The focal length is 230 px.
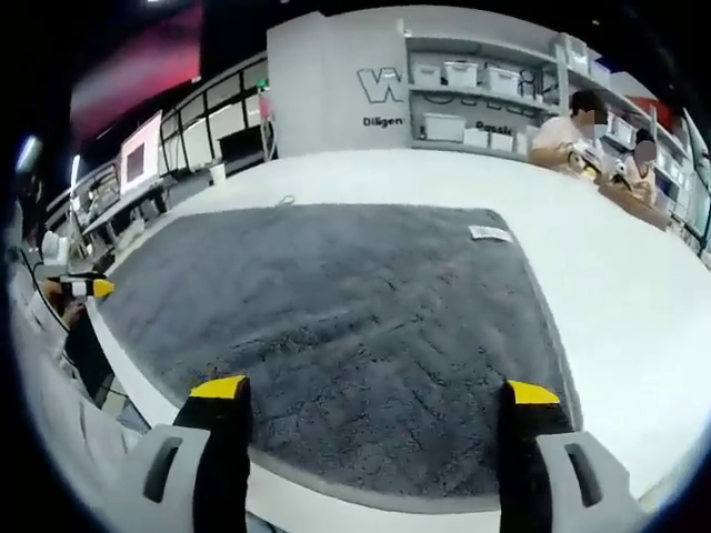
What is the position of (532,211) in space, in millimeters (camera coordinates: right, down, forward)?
(283, -112, 325)

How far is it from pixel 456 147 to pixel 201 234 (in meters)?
2.26

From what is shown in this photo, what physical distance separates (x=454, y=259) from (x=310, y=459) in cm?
19.9

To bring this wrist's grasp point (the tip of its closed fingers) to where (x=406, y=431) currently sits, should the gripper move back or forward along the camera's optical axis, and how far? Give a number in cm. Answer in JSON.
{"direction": "back", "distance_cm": 3.0}

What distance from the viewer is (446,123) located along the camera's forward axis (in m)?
1.85

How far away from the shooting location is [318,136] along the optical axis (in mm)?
2504

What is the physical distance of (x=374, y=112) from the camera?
225.4 centimetres

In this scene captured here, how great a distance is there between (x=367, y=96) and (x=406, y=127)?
602 millimetres

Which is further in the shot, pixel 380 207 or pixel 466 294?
pixel 380 207

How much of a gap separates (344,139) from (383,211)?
8.903 feet

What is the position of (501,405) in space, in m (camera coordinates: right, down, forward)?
(0.070, 0.068, 0.096)

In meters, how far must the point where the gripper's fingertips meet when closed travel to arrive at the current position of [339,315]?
0.06

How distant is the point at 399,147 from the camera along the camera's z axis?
2453 mm

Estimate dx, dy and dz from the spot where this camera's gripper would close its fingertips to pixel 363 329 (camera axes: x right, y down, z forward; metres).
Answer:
(-0.015, -0.020, 0.028)

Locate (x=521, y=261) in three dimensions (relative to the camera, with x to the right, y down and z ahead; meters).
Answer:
(0.156, -0.015, 0.204)

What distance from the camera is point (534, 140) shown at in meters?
0.99

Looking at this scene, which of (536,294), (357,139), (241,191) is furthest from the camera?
(357,139)

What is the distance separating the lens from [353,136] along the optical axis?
97.34 inches

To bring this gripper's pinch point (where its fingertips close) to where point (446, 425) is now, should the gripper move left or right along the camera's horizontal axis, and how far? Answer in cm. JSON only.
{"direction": "right", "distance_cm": 2.7}

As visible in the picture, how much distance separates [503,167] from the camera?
67.1 cm

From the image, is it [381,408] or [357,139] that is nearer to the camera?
[381,408]

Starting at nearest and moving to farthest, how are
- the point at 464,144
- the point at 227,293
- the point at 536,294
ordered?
the point at 536,294 < the point at 227,293 < the point at 464,144

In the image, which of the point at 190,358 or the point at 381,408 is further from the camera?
the point at 190,358

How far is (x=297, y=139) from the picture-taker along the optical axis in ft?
8.29

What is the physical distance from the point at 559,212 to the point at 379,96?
265.6 centimetres

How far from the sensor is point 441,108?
204.3cm

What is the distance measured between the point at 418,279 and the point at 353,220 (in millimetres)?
145
